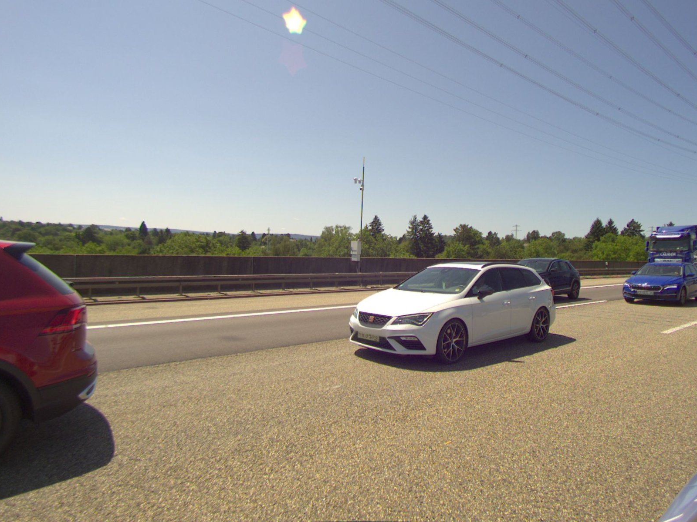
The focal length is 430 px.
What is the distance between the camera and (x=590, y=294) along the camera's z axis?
58.9 feet

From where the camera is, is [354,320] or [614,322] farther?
[614,322]

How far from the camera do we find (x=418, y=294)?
6536 mm

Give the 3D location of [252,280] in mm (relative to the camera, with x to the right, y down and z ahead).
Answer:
(-3564, 693, 16308)

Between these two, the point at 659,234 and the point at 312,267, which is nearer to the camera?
the point at 312,267

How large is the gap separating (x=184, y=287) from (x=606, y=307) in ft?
46.7

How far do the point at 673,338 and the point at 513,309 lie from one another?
361 cm

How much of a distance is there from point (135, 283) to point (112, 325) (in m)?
4.58

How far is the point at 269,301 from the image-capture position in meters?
14.4

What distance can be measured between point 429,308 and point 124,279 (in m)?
11.1

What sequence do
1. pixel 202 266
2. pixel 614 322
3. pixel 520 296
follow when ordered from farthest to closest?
pixel 202 266 > pixel 614 322 > pixel 520 296

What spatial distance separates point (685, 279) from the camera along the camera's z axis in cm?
1415

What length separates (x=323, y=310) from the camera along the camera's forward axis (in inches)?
469

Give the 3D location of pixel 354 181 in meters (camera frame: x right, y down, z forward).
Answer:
(0.30, -3.63, 20.41)

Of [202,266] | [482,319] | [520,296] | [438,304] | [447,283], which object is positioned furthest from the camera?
[202,266]

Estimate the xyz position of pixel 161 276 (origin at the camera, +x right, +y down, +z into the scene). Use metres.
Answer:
(-6.09, 0.47, 14.38)

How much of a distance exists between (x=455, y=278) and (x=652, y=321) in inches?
231

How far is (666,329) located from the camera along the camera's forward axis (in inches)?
353

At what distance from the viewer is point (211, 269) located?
16571mm

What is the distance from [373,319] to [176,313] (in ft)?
22.5

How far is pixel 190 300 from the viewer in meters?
14.3

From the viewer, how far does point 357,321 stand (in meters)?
6.60

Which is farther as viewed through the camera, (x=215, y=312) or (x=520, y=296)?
(x=215, y=312)
